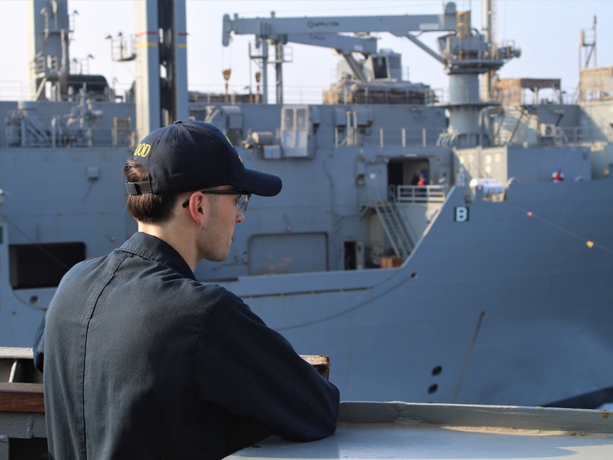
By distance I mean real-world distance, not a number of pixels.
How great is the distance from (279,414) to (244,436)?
259 mm

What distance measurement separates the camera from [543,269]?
543 inches

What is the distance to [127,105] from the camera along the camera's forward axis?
1599 centimetres

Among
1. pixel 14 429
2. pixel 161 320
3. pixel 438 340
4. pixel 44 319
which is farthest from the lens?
pixel 438 340

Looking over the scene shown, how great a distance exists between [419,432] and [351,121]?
15632 millimetres

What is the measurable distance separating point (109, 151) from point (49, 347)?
37.4 feet

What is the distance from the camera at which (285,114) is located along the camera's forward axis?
14129 millimetres

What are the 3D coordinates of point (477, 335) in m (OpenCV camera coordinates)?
(3.09, 1.90, 13.37)

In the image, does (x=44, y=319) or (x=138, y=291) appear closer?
(x=138, y=291)

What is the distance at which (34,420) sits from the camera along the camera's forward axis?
2414 millimetres

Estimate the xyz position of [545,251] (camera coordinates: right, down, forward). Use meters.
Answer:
(4.45, 0.40, 13.78)

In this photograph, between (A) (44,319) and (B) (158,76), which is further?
(B) (158,76)

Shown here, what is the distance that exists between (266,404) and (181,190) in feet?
1.75

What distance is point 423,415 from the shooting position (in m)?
2.11

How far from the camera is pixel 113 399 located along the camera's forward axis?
5.35 ft

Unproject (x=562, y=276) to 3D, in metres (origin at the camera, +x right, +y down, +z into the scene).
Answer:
(4.83, 0.87, 14.01)

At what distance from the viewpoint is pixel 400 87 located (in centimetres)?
1923

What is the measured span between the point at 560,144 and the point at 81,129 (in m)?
11.4

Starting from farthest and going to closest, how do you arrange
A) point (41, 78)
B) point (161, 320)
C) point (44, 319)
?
point (41, 78) → point (44, 319) → point (161, 320)

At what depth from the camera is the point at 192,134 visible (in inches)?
69.1

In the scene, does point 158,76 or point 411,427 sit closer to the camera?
point 411,427

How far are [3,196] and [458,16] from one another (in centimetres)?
1117

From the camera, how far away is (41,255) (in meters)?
12.9
